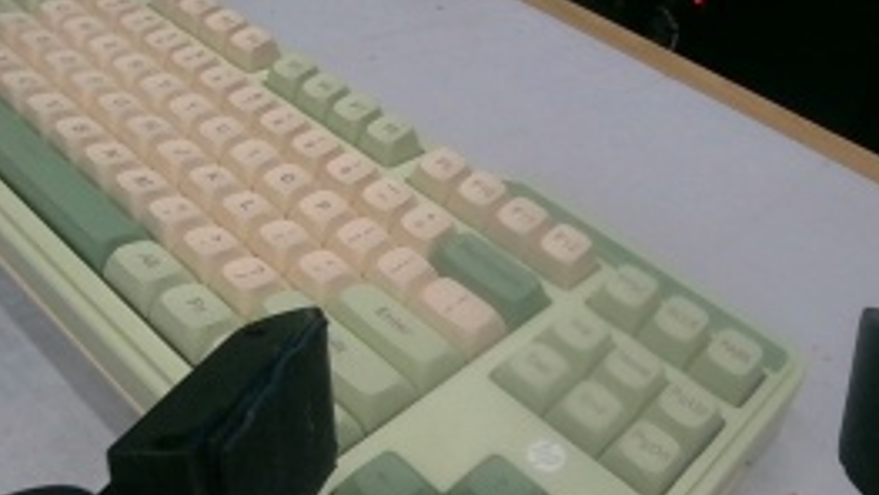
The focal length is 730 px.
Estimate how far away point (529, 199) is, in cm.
27.4
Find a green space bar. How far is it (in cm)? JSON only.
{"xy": [71, 205], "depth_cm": 21.7}
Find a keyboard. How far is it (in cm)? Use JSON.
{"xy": [198, 192], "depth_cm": 23.5}
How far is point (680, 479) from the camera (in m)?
0.192
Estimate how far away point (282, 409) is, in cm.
8.1
